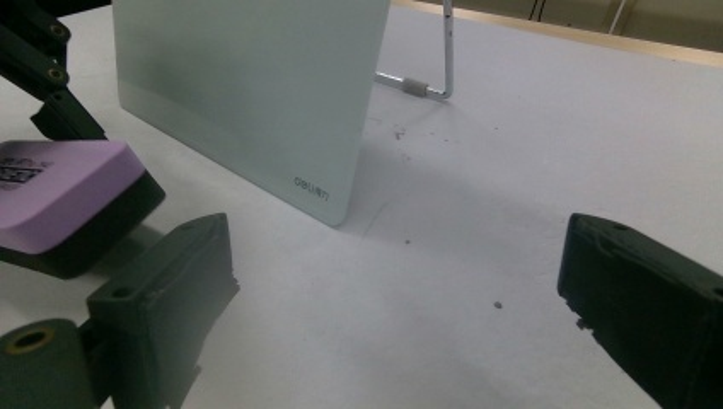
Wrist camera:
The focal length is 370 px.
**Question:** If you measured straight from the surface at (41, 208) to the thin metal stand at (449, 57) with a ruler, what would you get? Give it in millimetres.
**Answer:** Roughly 218 mm.

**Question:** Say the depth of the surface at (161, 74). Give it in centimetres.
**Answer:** Roughly 22.9 cm.

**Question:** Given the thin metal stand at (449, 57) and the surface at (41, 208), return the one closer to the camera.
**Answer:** The surface at (41, 208).

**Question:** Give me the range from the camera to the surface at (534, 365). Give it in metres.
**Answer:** Roughly 0.127 m.

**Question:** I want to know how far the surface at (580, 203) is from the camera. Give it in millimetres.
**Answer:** Roughly 188 mm.

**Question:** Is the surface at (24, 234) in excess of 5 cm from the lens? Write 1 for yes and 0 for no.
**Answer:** 1

